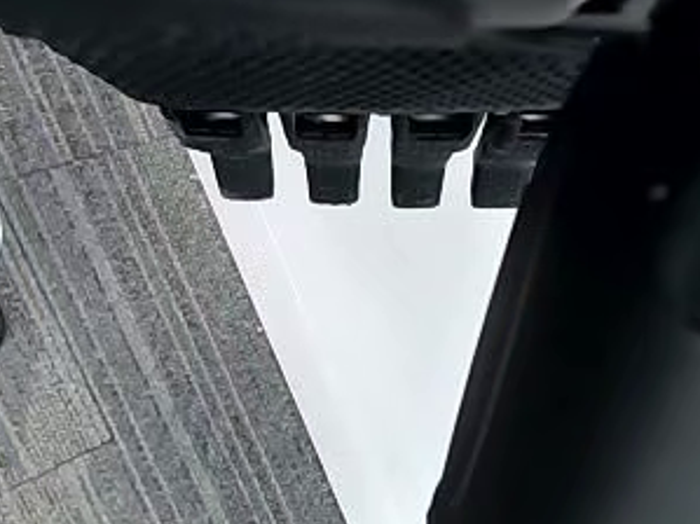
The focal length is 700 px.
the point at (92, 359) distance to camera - 55.3 centimeters
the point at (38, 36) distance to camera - 6.3 centimeters
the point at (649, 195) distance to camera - 4.0 centimeters
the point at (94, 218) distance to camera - 57.1 centimeters
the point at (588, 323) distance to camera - 4.2 centimeters
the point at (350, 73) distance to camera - 7.7 centimeters
